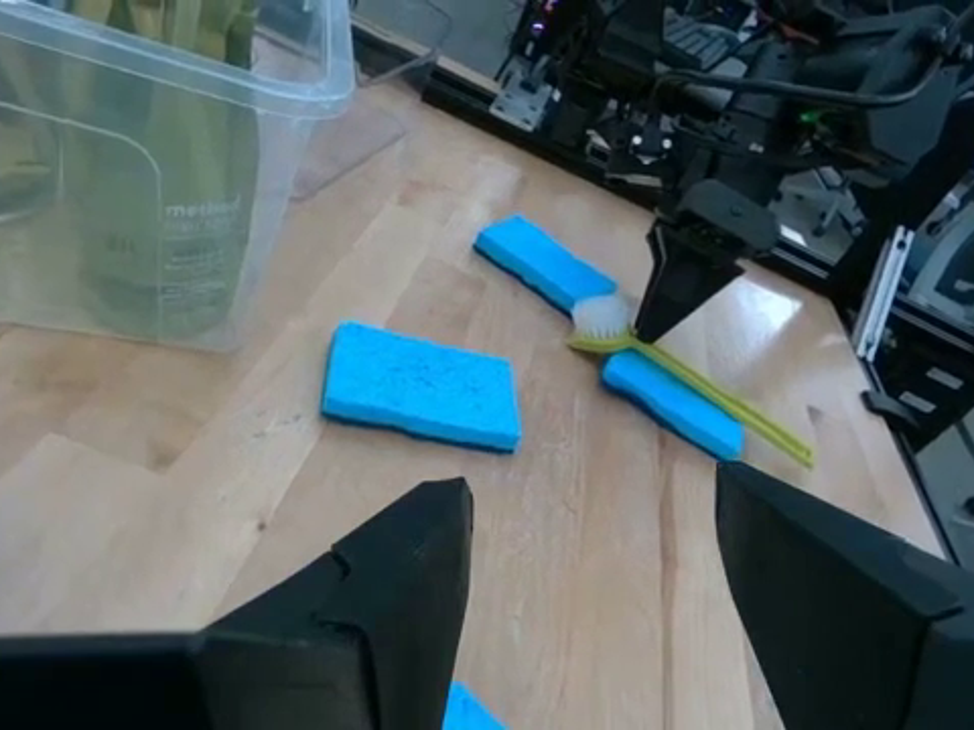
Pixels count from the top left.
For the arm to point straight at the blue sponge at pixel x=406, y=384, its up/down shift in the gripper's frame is 0.070 m down.
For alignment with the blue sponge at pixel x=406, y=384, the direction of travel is left.
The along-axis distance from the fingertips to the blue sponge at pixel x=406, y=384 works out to 0.229 m.
